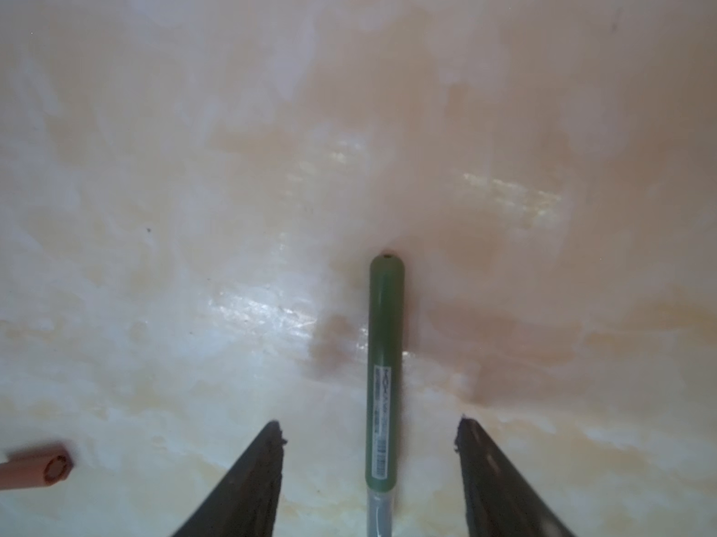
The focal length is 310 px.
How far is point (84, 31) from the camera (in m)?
0.084
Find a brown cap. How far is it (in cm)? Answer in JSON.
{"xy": [27, 472], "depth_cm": 14.0}
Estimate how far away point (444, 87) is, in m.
0.077
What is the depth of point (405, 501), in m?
0.124
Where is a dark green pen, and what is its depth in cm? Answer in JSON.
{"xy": [385, 362], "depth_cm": 9.7}
